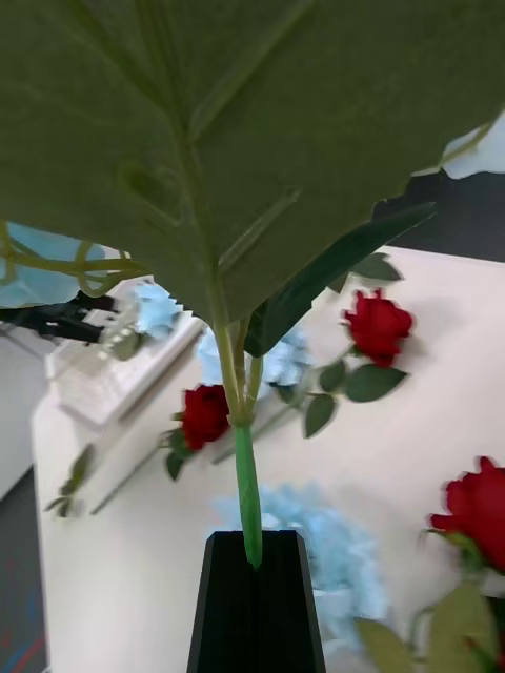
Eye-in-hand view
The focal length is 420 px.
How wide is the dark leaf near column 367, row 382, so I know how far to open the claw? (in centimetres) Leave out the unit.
3.9
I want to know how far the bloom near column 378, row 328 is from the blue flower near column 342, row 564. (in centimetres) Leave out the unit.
23.5
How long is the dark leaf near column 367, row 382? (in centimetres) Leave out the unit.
6.3
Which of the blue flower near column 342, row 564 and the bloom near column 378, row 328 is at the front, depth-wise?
blue flower
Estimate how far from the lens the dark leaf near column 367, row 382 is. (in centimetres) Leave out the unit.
47.8
